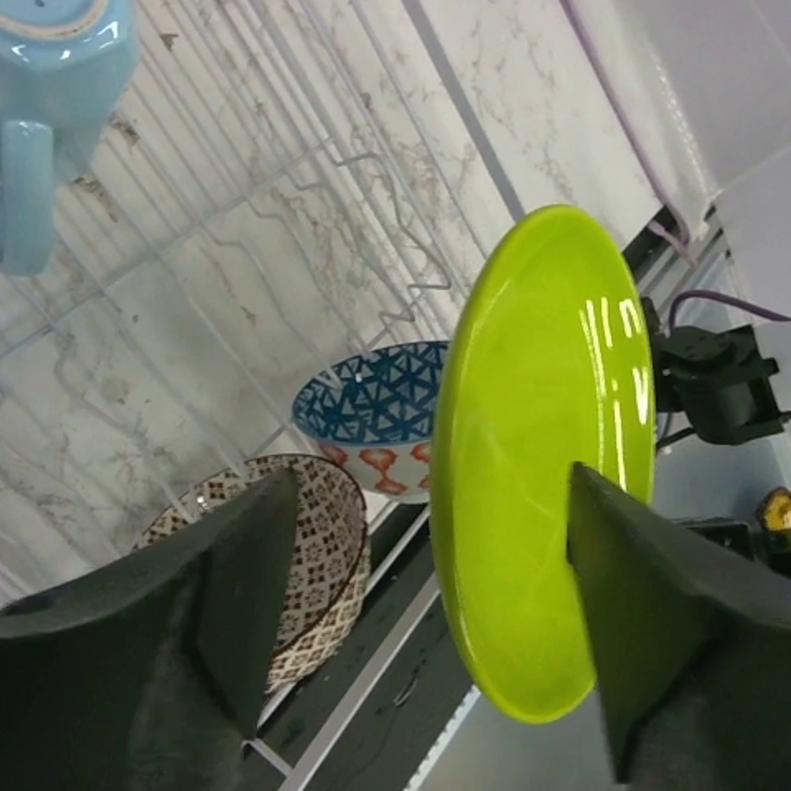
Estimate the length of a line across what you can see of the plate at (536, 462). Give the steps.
Actual size ≈ 14.2 cm
Edges: (531, 722), (555, 205)
Size in the image = √((555 − 531)² + (722 − 205)²) = 518 px
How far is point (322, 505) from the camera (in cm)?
31.6
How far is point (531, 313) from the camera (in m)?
0.197
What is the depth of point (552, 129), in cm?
55.8
